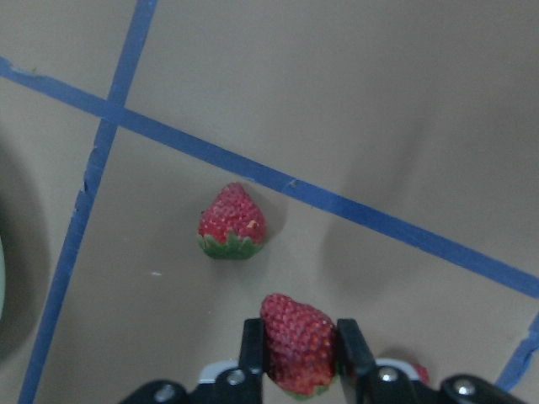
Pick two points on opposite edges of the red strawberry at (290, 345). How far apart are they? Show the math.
Actual size ≈ 2.4 cm
Edges: (266, 345), (334, 345)
Size in pixels = 334 − 266 = 68 px
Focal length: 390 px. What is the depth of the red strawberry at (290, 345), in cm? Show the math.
Distance = focal length × actual size ÷ size in pixels = 390 × 2.4 ÷ 68 = 13.8 cm
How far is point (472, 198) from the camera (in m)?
0.183
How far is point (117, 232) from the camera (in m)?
0.211
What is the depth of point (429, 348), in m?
0.198
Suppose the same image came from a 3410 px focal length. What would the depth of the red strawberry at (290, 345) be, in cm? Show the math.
Distance = focal length × actual size ÷ size in pixels = 3410 × 2.4 ÷ 68 = 120.4 cm
